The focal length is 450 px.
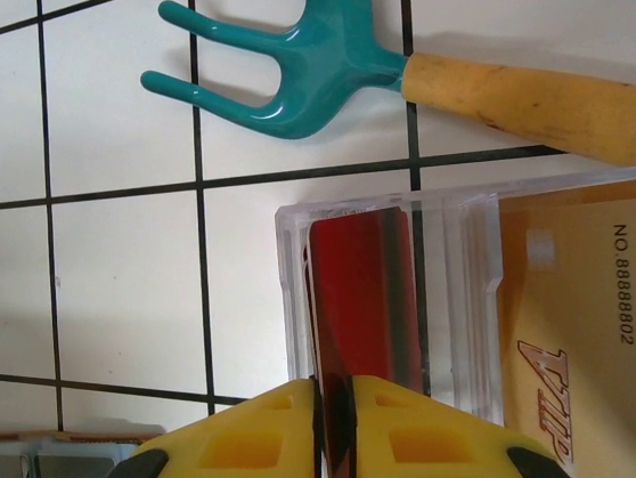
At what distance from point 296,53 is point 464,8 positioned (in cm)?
6.7

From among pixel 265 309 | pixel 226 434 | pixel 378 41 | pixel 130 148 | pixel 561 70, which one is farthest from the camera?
pixel 130 148

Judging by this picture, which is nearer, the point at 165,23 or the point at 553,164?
the point at 553,164

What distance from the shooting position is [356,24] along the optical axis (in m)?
0.17

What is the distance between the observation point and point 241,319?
20.4 centimetres

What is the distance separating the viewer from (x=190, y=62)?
0.689 feet

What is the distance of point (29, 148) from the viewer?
0.825 ft

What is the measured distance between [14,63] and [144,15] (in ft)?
0.31

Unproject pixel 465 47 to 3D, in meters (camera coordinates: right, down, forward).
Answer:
(0.055, -0.071, 0.165)

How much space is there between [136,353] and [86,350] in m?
0.03

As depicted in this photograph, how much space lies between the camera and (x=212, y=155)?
8.15 inches

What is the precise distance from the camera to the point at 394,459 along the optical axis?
2.44 inches

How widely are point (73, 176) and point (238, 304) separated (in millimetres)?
118

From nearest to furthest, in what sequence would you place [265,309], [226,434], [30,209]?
[226,434] → [265,309] → [30,209]

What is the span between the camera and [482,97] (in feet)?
0.48

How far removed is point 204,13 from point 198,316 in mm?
140

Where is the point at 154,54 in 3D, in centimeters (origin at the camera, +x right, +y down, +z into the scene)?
(-7.9, -8.9, 21.8)

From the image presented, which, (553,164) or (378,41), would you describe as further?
(378,41)

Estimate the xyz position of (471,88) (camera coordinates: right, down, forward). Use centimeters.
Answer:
(5.1, -5.0, 14.7)

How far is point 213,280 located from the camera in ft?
0.68

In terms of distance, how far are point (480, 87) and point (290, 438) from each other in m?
0.12

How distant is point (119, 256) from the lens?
0.23 metres

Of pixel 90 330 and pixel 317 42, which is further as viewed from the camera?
pixel 90 330
